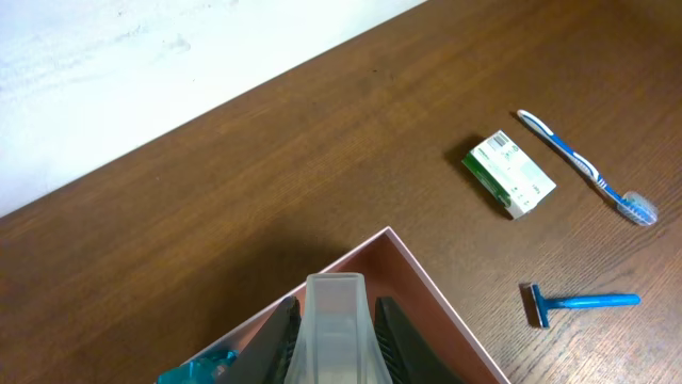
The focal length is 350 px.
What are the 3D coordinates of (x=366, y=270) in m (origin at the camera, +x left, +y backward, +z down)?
(-0.023, -0.334, 0.075)

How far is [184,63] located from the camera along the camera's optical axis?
323 millimetres

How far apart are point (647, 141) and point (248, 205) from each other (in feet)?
1.666

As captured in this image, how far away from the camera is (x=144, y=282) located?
313 mm

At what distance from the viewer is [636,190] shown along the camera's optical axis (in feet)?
1.356

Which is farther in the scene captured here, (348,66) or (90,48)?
(348,66)

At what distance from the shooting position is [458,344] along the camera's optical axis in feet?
0.849

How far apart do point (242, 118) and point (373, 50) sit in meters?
0.197

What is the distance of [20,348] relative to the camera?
0.284 metres

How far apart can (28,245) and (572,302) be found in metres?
0.517

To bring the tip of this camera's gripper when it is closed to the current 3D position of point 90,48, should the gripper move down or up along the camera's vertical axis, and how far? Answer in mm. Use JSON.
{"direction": "up", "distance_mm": 142}

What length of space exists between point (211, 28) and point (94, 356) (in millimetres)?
301

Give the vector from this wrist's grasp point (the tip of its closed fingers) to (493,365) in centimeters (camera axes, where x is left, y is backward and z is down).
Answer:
(-10.4, -13.8, 8.4)

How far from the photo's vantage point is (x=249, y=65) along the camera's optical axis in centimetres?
37.9

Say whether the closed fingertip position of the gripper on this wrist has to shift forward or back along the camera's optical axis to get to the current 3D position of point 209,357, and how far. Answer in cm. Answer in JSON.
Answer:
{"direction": "forward", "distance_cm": 14.0}

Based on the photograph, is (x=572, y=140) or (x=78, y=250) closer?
(x=78, y=250)

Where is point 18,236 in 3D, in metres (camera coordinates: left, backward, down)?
(0.300, -0.318, 0.041)

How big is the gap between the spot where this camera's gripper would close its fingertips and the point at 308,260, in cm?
24.6

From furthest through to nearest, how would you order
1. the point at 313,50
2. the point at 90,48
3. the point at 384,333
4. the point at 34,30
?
the point at 313,50, the point at 90,48, the point at 34,30, the point at 384,333

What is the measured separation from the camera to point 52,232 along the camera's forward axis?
1.058 feet

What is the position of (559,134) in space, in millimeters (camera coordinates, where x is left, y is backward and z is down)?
(-276, -435, -73)

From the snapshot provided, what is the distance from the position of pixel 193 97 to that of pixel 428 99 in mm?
275

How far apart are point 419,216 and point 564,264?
16.3 cm

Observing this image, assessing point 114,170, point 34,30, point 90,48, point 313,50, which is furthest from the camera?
point 313,50

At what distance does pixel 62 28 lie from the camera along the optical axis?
236 millimetres

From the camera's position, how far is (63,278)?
0.307 metres

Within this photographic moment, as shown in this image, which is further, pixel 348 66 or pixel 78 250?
pixel 348 66
